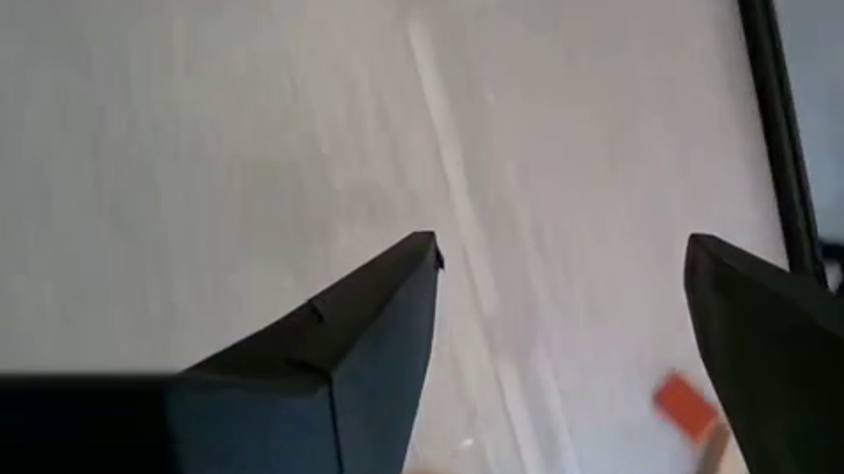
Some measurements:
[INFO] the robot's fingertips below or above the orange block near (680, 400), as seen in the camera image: above
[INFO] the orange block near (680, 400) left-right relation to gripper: right
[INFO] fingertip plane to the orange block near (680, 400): 25.2 centimetres
